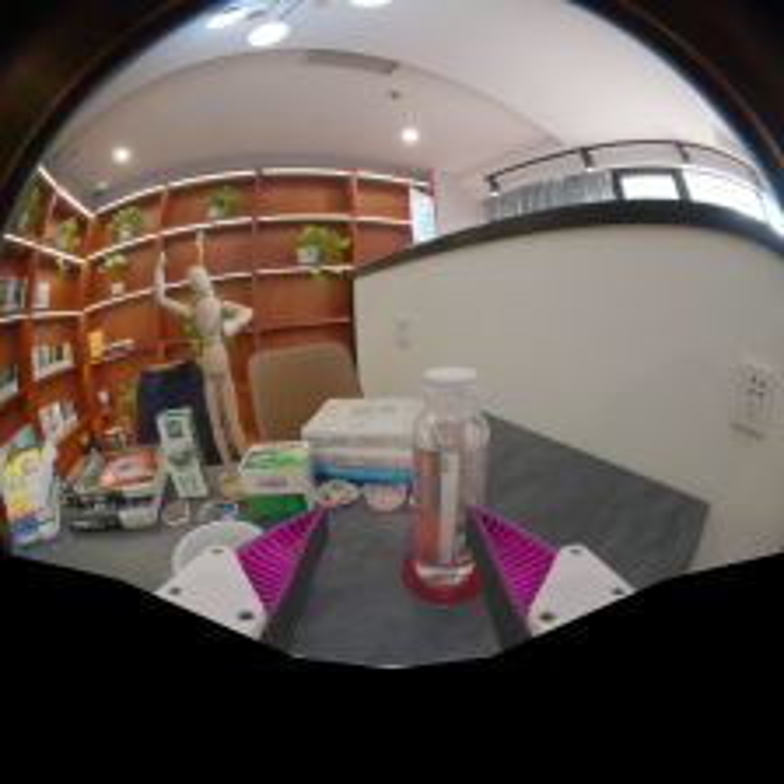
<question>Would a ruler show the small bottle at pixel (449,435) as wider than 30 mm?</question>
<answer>Yes.</answer>
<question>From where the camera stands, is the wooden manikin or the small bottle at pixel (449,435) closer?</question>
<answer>The small bottle.</answer>
